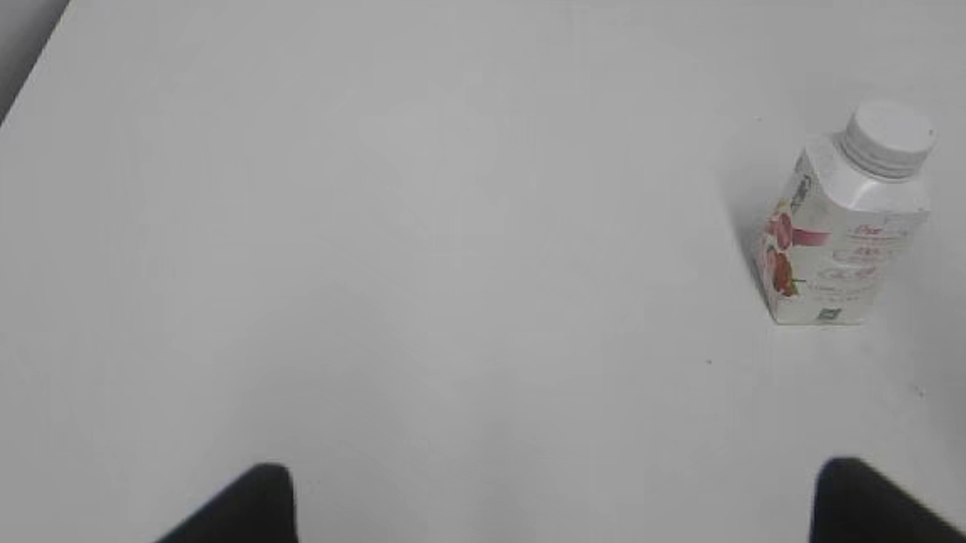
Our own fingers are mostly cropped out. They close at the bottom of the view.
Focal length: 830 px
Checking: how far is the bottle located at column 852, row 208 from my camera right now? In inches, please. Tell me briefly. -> 14.9 in or so.
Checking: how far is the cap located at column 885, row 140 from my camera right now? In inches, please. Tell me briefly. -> 14.4 in or so.
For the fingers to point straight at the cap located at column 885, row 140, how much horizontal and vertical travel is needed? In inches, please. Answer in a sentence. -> You'd go 5.9 in to the right and 0.0 in up.
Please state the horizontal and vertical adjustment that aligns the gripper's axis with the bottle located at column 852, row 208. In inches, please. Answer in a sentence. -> In gripper coordinates, pointing the fingers straight at the bottle located at column 852, row 208 calls for a shift of 5.5 in to the right and 1.2 in down.
